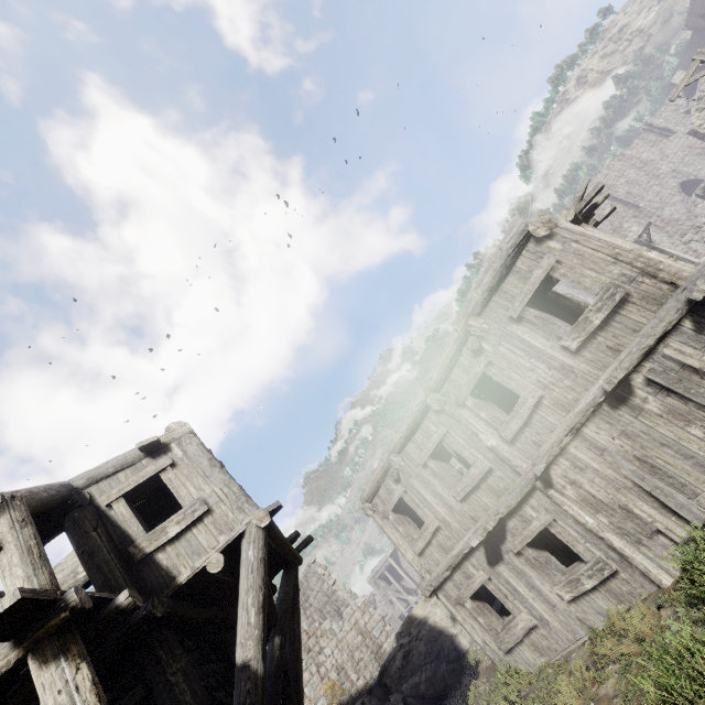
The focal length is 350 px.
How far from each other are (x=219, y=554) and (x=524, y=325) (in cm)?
716

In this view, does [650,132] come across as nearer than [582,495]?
No

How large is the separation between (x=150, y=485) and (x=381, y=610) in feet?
184

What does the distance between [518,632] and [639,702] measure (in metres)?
3.81

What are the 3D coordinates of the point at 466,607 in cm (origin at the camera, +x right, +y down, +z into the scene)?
(290, 649, 897)

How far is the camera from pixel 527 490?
7504 millimetres

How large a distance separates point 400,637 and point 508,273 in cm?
1675

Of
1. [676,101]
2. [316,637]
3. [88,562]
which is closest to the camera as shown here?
[88,562]

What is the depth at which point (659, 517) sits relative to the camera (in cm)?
611

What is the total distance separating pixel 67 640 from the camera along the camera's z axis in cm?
375

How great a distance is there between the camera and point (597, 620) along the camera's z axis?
23.2 ft

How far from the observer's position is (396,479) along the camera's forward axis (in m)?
9.95

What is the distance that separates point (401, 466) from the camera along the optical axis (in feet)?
31.9

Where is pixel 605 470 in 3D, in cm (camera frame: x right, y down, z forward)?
(473, 221, 659)

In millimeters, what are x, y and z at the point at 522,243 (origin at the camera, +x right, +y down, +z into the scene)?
(3340, -2129, 6918)

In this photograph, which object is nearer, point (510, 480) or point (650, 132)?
point (510, 480)

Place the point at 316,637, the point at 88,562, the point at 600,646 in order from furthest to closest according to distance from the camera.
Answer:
the point at 316,637, the point at 600,646, the point at 88,562

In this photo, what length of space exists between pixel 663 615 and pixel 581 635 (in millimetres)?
2171

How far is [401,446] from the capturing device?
9625mm

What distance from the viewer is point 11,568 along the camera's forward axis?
4074 millimetres

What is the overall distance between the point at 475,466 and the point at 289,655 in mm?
6669

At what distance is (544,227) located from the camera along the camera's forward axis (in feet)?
21.6

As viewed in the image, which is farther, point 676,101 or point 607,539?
point 676,101
